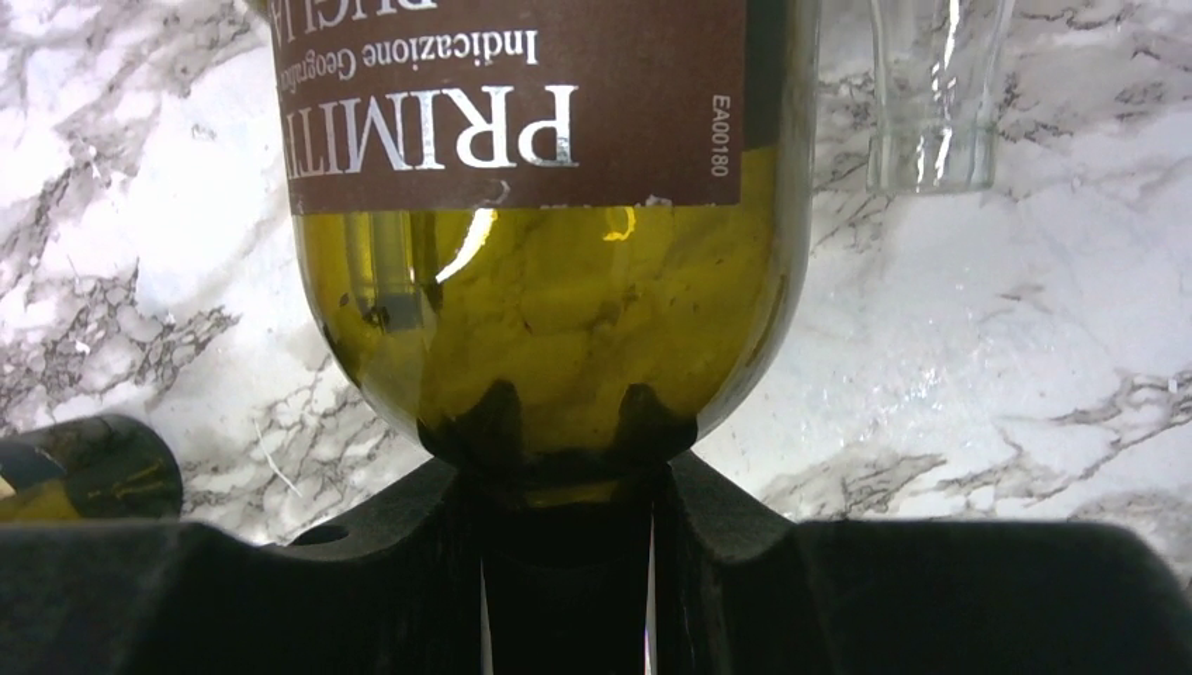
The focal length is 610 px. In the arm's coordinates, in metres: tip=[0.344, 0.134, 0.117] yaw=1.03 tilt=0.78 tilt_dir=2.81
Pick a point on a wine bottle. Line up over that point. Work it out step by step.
Wine bottle: at (89, 470)
Going straight down, the gripper lands at: (639, 360)
Offset right in the picture ~ -0.235 m
Offset up in the picture ~ -0.046 m
Picture right, in the arm's axes = (cos(yaw), sin(yaw)) = (cos(1.03), sin(1.03)) = (0.515, 0.857)
Picture up, in the arm's axes = (-sin(yaw), cos(yaw)) = (-0.857, 0.515)
Move = offset right * picture right + offset up * picture up = -0.235 * (0.515, 0.857) + (-0.046) * (-0.857, 0.515) = (-0.082, -0.225) m
Target = tip + move = (0.344, 0.134) + (-0.082, -0.225) = (0.262, -0.091) m
Distance to move = sqrt((-0.082)**2 + (-0.225)**2) = 0.239 m
Lined up before the move (within 0.02 m)? 0.239 >= 0.02, so no
